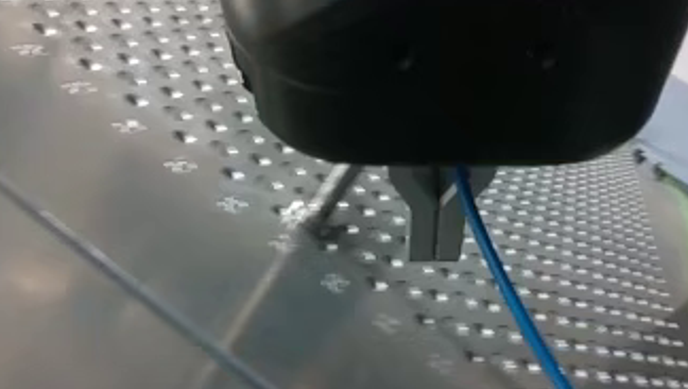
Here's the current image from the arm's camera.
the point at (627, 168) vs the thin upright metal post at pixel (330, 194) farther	the point at (627, 168)
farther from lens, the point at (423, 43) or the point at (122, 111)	the point at (122, 111)
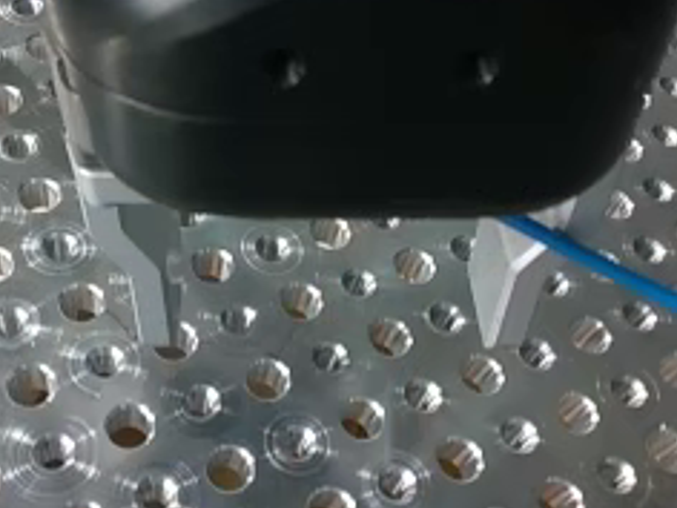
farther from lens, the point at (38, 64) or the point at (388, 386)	the point at (38, 64)
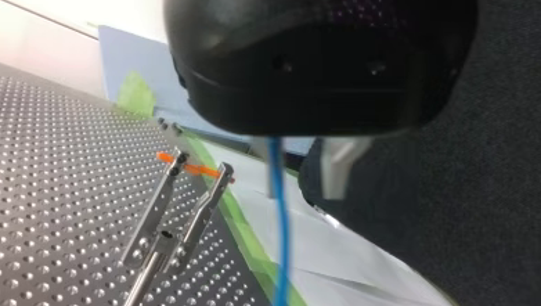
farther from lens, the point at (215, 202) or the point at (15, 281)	the point at (15, 281)
